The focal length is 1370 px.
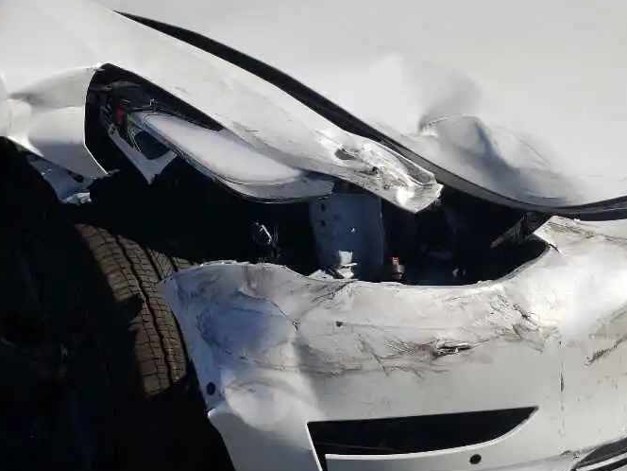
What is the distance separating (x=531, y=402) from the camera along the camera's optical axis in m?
2.42

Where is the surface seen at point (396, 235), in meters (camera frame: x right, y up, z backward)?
(0.15, 0.00, -2.57)

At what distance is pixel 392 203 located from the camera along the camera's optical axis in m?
2.43

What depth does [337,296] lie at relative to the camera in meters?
2.34

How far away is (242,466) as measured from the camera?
2.42m

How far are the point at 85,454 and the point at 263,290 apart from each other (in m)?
0.71

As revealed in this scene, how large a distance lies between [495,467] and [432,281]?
0.34 m

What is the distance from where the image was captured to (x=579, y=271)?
243 cm

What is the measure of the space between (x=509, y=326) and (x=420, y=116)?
0.48 meters

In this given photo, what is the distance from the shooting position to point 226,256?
264 centimetres

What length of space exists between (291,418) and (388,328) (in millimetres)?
223

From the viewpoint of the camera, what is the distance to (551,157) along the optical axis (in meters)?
2.59

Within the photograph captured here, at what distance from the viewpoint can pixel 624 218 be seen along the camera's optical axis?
2565mm

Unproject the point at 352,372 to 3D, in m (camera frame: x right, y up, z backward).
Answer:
(0.06, -0.23, -2.33)

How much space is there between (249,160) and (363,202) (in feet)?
0.78

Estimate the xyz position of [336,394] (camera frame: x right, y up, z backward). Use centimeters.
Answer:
(4, -27, -234)

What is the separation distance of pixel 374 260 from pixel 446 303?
0.20m

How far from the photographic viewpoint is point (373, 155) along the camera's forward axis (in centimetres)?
247
